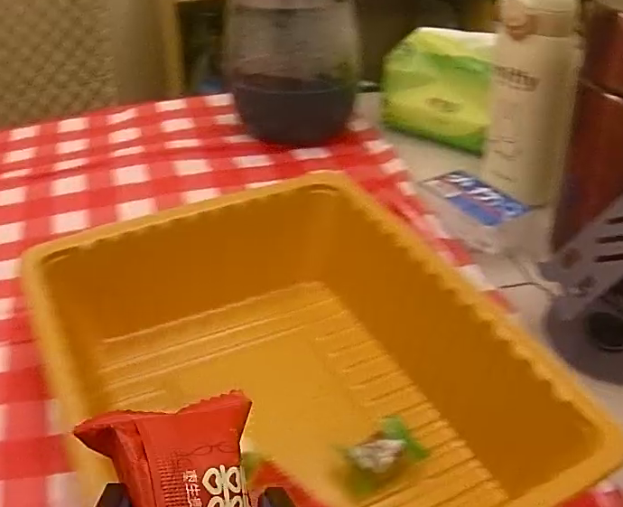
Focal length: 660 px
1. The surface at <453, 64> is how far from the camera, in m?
0.625 meters
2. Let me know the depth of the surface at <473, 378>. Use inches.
13.1 inches
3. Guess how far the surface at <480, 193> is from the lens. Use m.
0.505 meters
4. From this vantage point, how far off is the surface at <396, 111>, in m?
0.656 meters
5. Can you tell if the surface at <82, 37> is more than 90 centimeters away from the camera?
yes
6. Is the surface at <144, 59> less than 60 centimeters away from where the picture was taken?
no
